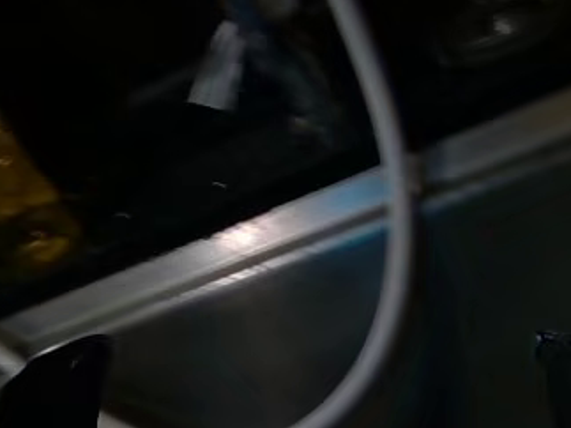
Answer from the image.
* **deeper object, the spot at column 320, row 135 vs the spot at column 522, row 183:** the spot at column 320, row 135
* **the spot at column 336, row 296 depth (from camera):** 35 cm
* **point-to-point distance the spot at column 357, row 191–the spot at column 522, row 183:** 7 cm
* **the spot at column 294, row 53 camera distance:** 37 cm
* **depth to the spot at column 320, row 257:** 34 cm
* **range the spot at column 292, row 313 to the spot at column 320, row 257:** 3 cm
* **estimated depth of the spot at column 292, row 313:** 35 cm
